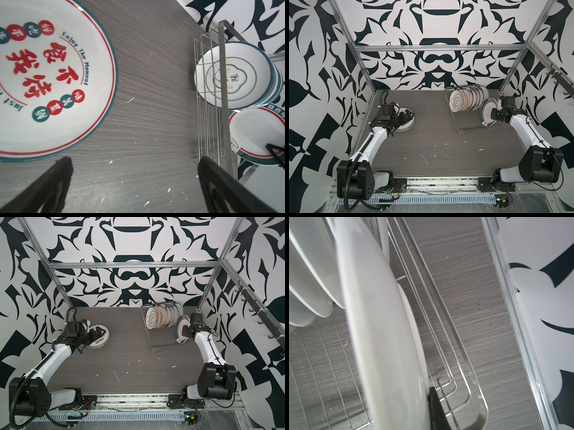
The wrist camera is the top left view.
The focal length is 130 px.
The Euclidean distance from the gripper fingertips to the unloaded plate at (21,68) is 17.0 cm.
